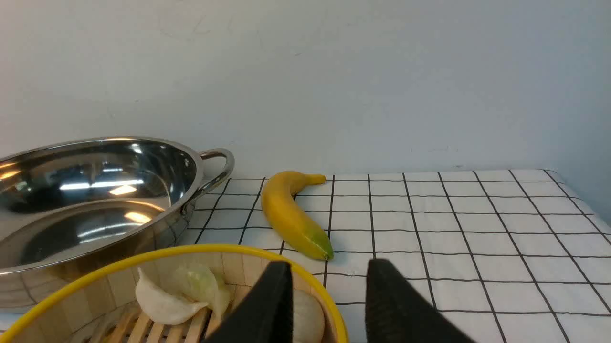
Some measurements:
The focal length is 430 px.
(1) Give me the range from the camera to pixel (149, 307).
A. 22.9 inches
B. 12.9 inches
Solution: B
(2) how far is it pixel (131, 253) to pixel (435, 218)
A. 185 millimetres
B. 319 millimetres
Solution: B
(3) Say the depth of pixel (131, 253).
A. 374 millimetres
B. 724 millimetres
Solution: A
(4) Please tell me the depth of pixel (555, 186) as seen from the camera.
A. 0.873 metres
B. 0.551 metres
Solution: B
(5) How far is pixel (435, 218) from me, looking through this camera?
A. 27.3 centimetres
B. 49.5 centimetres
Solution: B
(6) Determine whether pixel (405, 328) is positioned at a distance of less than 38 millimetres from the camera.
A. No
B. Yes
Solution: A
